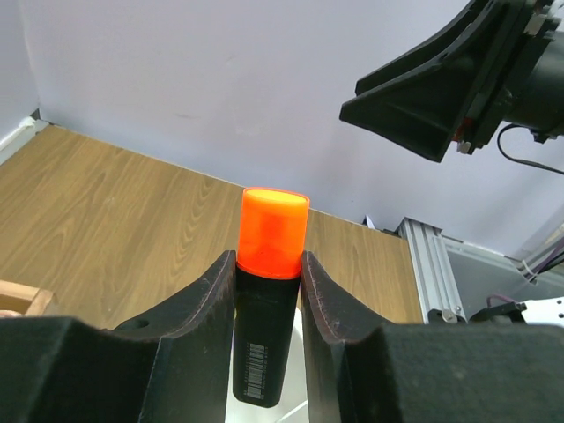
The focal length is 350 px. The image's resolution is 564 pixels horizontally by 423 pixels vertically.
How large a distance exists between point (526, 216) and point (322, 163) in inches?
17.72

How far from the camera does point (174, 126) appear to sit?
637 millimetres

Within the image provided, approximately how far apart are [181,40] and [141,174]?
226mm

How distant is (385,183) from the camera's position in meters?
0.689

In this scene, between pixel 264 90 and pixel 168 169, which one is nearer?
pixel 264 90

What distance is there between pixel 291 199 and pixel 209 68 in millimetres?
508

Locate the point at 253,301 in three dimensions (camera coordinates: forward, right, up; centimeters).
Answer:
(13.4, -1.2, -3.3)

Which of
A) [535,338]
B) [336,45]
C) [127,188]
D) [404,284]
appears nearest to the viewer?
[535,338]

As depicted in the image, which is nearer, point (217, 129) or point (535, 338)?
point (535, 338)

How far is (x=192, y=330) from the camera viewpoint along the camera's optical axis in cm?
7.2

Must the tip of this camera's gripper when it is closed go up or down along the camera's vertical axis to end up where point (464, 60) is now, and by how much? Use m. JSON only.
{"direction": "up", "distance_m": 0.108}

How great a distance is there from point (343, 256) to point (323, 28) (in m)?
0.369

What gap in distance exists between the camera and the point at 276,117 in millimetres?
612

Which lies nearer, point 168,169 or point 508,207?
point 168,169

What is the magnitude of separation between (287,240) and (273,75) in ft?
1.620

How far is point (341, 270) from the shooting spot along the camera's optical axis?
1.943 feet

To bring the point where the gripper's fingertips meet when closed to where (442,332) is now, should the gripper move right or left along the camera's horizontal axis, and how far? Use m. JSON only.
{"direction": "right", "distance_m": 0.022}

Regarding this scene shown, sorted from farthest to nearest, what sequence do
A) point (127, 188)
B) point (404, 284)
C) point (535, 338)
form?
point (404, 284) > point (127, 188) > point (535, 338)

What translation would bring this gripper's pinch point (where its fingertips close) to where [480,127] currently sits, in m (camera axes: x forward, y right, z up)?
(0.070, 0.132, 0.075)

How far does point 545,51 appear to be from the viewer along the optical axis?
0.197m

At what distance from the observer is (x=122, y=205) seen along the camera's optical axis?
53.5 cm

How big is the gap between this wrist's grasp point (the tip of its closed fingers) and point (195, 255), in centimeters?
39.3

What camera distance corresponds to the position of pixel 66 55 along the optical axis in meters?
0.562

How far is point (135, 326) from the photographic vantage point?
0.235 feet

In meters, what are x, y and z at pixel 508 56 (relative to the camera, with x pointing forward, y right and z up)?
(0.184, 0.121, 0.086)

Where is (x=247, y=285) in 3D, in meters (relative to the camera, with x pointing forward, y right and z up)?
(0.133, -0.014, -0.027)

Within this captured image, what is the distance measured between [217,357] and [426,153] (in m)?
0.202
